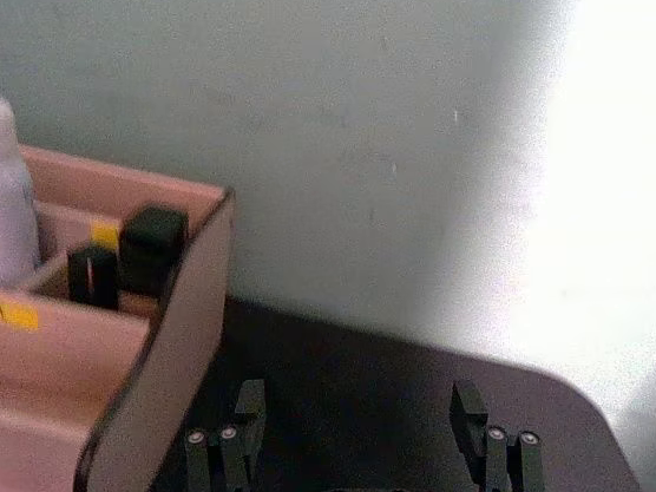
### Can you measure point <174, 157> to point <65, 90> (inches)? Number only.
4.0

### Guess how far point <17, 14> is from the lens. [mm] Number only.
366

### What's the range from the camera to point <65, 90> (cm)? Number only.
38.9

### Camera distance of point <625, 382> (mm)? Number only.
462

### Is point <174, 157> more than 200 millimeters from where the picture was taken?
yes

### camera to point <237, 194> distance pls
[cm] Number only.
41.1

